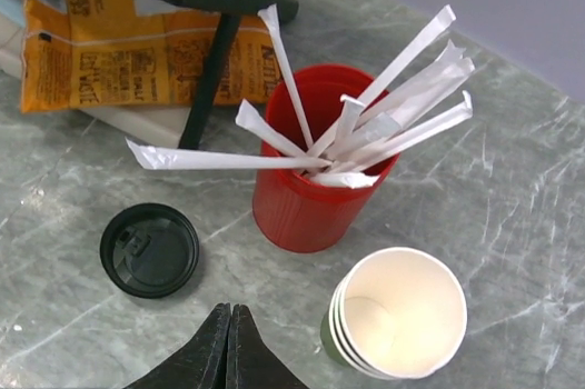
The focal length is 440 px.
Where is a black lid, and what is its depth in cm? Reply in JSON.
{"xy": [148, 241], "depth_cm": 42.9}
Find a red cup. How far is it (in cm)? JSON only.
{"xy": [304, 216], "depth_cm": 36.2}
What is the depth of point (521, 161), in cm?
49.3
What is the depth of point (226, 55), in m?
0.420
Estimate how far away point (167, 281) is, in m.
0.422
